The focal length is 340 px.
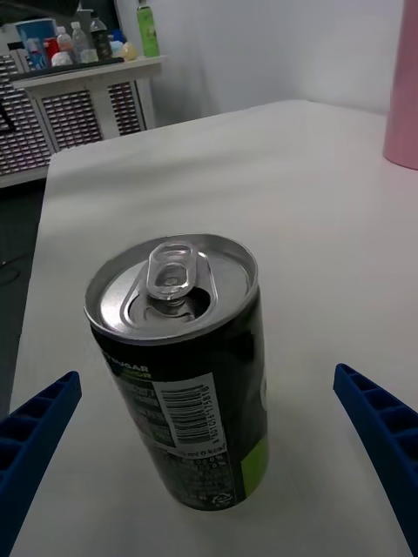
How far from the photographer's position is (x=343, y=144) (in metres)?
0.516

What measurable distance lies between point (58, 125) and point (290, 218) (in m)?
3.115

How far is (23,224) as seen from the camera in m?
2.522

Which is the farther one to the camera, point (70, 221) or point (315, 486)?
point (70, 221)

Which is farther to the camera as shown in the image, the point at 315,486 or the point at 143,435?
the point at 315,486

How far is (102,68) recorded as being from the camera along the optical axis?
1.277 meters

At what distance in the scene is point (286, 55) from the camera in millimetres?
855

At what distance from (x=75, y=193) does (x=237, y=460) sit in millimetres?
467

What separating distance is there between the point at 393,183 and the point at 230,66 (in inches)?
40.88

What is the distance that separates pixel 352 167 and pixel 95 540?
17.84 inches

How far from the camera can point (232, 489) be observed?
0.434ft

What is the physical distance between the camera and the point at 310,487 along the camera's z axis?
0.144 metres

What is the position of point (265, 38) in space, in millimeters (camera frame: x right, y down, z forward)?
(163, -665, 926)

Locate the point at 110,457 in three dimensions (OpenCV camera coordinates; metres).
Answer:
(-0.047, 0.087, 0.167)

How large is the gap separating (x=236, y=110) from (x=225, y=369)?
1331 millimetres

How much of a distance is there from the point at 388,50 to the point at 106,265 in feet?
2.303

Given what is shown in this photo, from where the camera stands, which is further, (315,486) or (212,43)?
(212,43)

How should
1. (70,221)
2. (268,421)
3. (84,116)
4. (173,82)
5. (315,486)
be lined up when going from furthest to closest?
1. (84,116)
2. (173,82)
3. (70,221)
4. (268,421)
5. (315,486)

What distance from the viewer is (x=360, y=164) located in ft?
1.449

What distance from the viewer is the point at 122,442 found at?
6.78 inches

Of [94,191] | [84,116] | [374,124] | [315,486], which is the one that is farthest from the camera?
[84,116]

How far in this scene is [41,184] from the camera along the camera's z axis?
3.216m

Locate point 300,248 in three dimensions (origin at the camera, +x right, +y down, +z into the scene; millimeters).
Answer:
(83, -28, 298)
